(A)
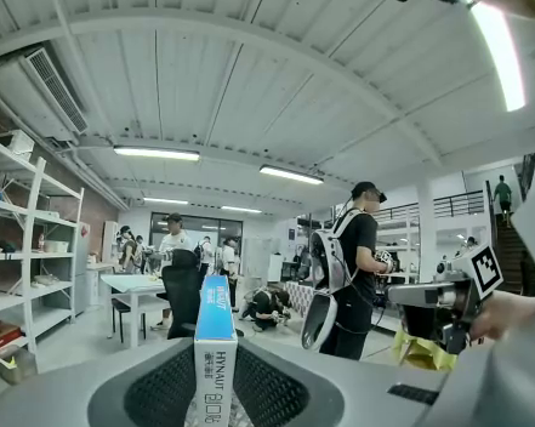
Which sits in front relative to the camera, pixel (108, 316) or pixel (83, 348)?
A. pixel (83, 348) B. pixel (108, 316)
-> A.
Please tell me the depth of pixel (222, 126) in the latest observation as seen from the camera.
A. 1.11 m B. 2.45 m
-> B.
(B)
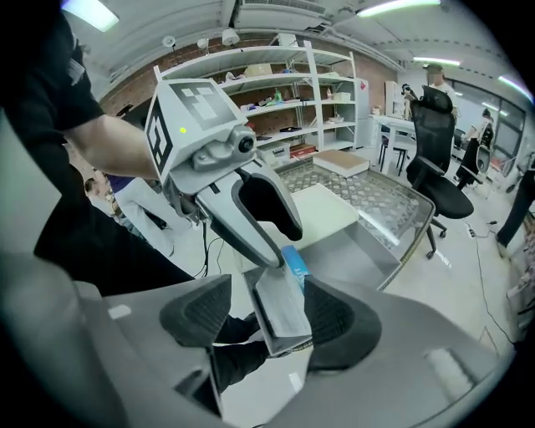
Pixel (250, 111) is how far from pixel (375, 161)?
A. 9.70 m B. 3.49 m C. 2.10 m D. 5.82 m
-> C.
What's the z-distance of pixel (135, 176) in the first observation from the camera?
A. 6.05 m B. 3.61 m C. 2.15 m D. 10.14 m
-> B.
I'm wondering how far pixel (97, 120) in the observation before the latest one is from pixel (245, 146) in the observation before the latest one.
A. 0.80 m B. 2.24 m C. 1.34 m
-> B.
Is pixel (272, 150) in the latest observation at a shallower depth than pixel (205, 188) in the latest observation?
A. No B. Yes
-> A.
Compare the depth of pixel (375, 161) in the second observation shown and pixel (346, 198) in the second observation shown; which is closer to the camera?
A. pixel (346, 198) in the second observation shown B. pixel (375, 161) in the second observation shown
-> A.
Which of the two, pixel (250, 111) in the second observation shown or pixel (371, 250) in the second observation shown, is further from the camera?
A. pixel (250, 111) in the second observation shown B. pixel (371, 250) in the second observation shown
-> A.
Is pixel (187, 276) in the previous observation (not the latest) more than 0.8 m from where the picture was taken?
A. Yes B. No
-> A.
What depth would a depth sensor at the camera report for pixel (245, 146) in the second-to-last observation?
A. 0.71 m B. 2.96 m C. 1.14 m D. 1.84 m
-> B.
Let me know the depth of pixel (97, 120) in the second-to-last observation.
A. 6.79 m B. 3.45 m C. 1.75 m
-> C.
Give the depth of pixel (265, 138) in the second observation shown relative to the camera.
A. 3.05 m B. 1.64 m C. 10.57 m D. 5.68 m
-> B.
